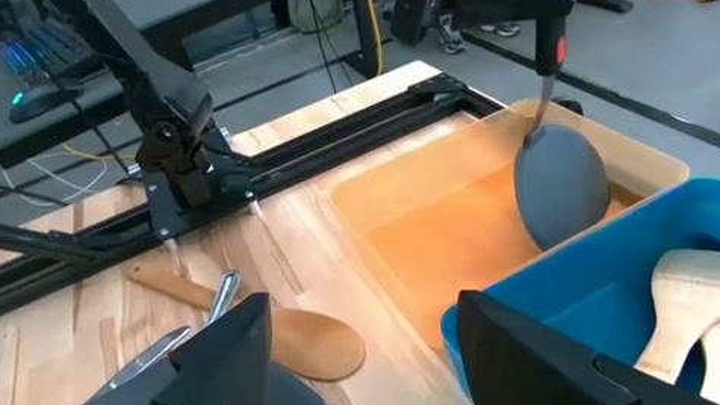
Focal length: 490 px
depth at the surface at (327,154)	64 centimetres
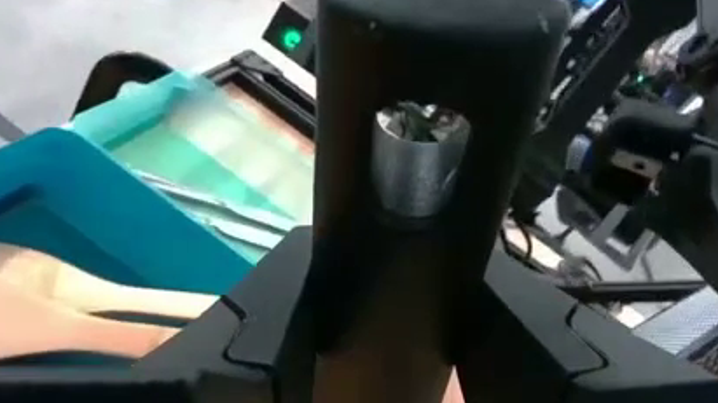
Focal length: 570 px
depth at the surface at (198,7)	328 centimetres
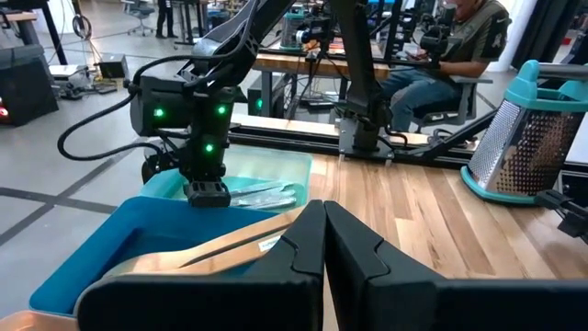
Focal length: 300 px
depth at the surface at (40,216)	178 centimetres
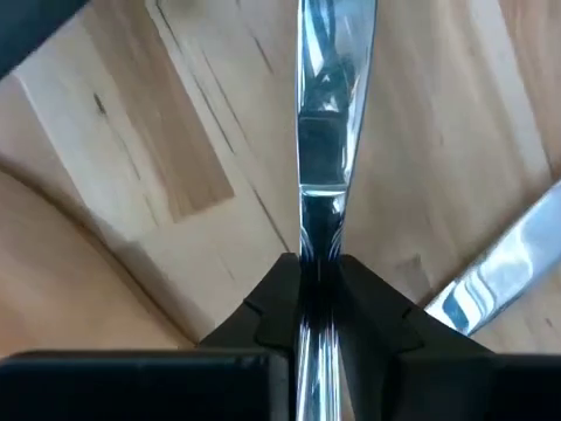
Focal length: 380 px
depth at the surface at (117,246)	13 centimetres
